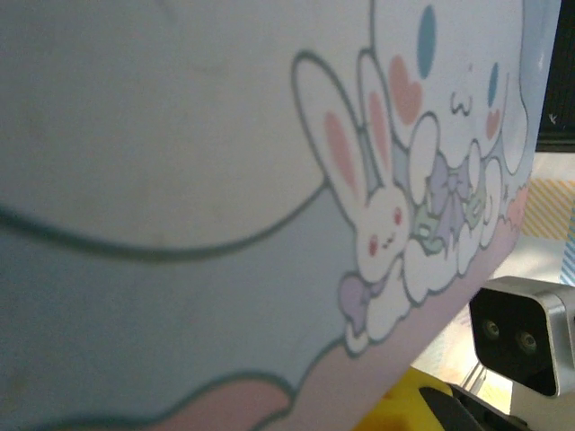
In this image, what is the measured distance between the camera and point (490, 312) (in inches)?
6.39

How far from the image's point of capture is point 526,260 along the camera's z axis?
1.791ft

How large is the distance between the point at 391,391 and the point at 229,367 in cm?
3.6

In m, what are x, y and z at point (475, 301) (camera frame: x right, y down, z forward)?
(0.094, 0.041, 0.170)

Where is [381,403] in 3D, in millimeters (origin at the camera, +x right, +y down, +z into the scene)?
(16, 31, 57)

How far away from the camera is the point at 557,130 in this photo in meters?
0.321

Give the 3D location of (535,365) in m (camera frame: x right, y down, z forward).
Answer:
(0.104, 0.061, 0.143)

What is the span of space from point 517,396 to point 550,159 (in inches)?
19.15

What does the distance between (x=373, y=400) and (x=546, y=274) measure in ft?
2.007

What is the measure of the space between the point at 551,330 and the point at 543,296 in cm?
1.3

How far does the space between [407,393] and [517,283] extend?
0.132 metres

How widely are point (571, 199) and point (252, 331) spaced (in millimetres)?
629

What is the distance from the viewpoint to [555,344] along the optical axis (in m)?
0.135

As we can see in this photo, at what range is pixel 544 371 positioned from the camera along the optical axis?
14.0 centimetres

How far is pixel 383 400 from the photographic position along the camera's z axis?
5.8 cm

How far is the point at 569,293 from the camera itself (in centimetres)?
13.8

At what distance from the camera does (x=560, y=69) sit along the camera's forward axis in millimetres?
323

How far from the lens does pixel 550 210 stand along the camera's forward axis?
0.521 meters
